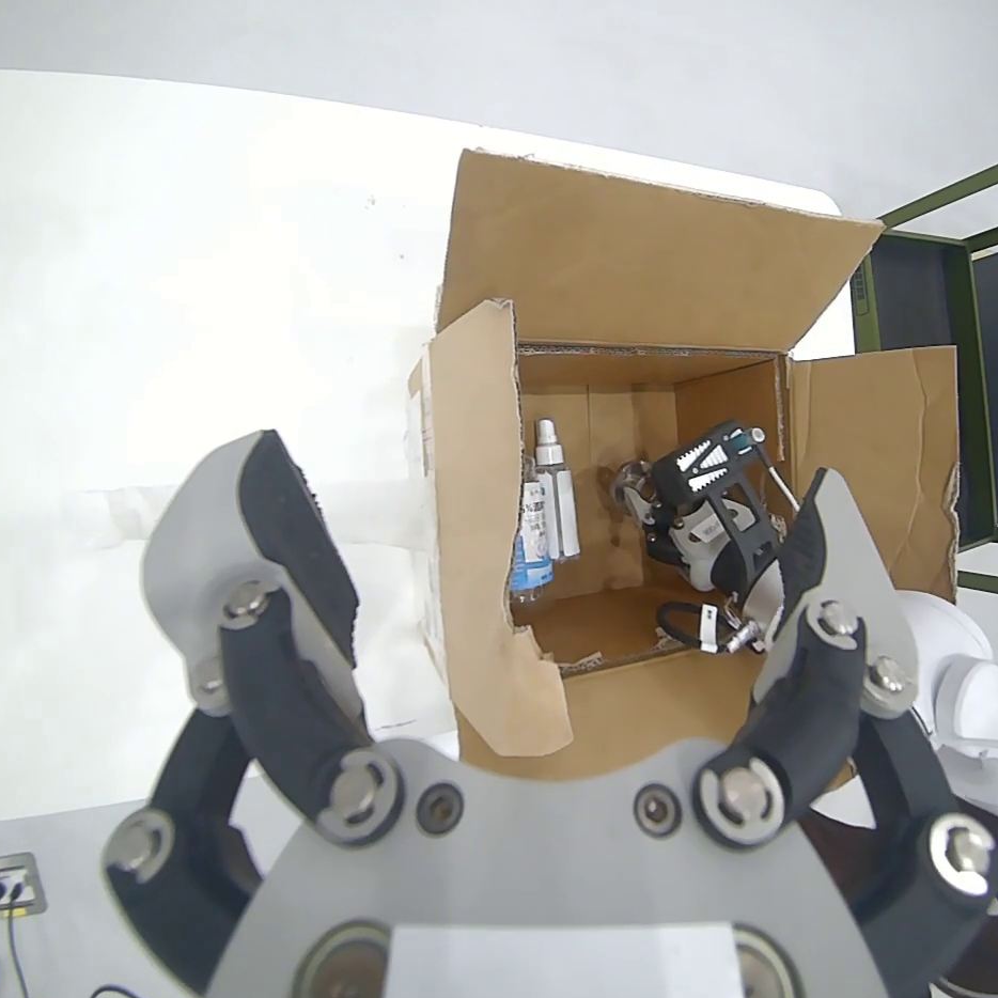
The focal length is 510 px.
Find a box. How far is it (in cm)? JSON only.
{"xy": [630, 313], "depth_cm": 35.2}
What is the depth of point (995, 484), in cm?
108.7
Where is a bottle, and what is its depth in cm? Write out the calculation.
Position in the image: (564, 540)
Endpoints: (543, 419), (569, 560)
Size in the image = √((569 - 543)² + (560 - 419)²) = 143 px
Physical size ≈ 13.8 cm
Distance from the camera = focal length · physical size / size in the image = 510 · 13.8 / 143 = 49.2 cm
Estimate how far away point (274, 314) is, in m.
0.435
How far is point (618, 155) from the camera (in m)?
0.569
